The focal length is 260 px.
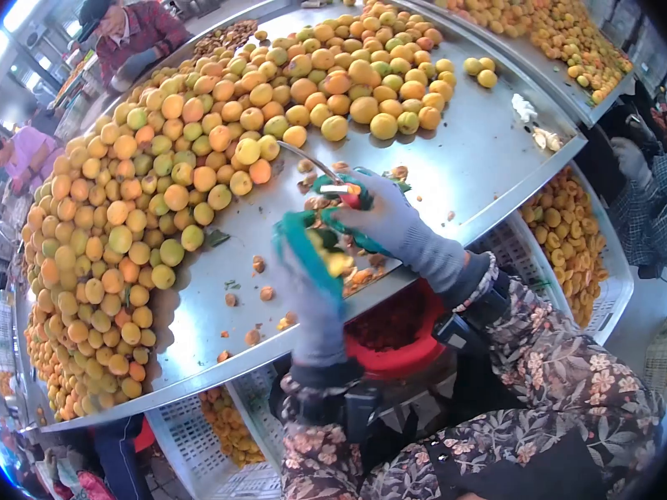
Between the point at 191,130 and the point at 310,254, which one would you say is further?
the point at 191,130

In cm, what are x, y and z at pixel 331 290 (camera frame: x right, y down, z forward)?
(-0.2, 3.7, 23.5)

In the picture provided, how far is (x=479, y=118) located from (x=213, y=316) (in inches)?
23.85

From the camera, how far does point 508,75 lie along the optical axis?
1.253 ft

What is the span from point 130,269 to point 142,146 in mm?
237

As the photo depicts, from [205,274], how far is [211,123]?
27.6 centimetres

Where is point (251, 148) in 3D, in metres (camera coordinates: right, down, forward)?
(-0.131, -0.164, 0.380)

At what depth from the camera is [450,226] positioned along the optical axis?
349 millimetres

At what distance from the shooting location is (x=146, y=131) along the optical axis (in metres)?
0.355

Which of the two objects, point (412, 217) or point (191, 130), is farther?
point (191, 130)

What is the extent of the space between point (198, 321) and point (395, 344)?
1.499 feet

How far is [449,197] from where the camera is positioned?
1.207 ft

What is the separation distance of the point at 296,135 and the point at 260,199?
0.421 feet

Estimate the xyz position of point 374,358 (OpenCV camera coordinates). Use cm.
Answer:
(9.7, 25.4, 56.7)

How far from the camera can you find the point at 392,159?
409 millimetres

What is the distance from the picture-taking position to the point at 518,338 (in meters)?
0.220

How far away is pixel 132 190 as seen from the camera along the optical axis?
13.80 inches

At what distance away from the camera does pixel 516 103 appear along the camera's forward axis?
385 mm

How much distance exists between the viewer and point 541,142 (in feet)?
1.168

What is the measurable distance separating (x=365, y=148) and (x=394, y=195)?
0.695 ft

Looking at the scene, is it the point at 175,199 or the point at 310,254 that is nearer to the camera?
the point at 310,254
